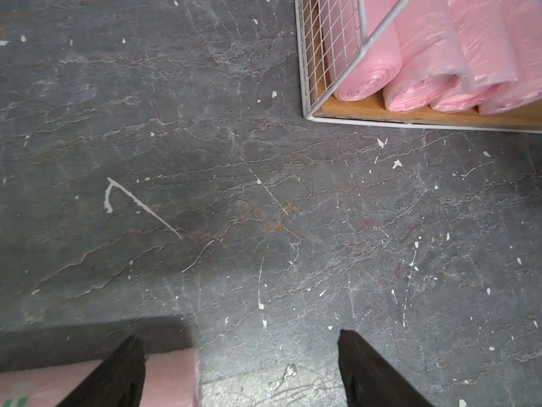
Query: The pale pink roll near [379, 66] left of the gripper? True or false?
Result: false
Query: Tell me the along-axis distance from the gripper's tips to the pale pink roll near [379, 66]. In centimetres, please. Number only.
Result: 14.6
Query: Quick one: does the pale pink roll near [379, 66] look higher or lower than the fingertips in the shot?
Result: higher
